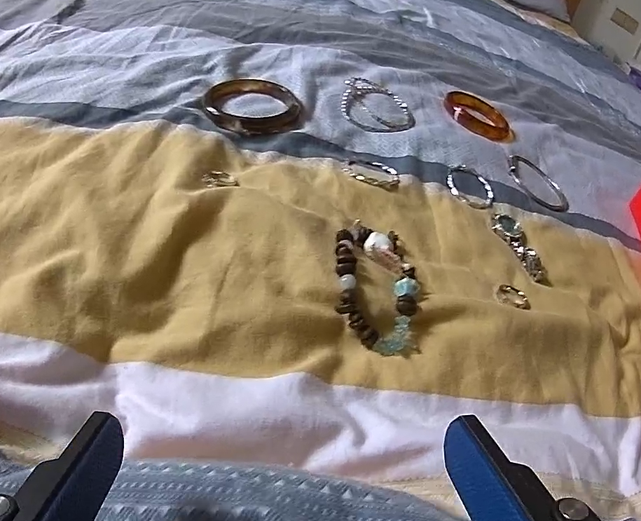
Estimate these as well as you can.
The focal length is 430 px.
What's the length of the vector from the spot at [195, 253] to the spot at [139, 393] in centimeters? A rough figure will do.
8

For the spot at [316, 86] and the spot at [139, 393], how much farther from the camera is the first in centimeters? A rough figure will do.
20

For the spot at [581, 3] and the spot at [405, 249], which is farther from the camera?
spot at [581, 3]

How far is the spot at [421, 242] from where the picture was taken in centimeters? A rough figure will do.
26

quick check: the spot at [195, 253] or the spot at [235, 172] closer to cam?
spot at [195, 253]

